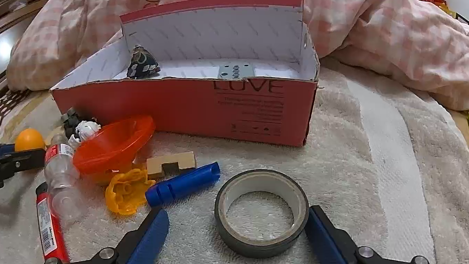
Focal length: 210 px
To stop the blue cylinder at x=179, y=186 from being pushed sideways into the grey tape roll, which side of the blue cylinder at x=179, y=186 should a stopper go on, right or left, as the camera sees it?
right

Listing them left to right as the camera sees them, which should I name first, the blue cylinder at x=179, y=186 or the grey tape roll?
the blue cylinder

